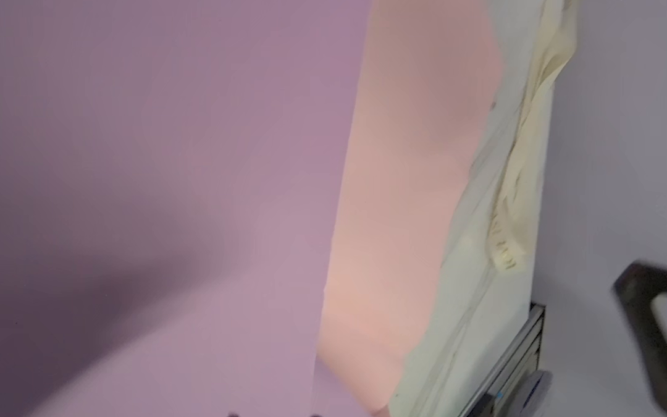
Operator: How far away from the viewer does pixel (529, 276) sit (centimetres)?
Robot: 58.8 centimeters
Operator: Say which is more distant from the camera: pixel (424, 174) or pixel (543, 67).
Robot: pixel (543, 67)
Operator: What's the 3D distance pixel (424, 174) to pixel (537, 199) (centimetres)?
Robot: 30.7 centimeters
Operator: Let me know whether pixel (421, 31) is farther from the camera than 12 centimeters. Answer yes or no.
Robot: yes
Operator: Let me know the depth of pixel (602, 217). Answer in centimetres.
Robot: 60.1 centimeters
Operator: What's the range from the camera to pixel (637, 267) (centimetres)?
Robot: 18.3 centimeters
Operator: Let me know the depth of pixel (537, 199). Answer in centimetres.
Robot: 55.8 centimeters
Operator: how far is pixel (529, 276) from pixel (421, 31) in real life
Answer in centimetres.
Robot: 41.3 centimeters
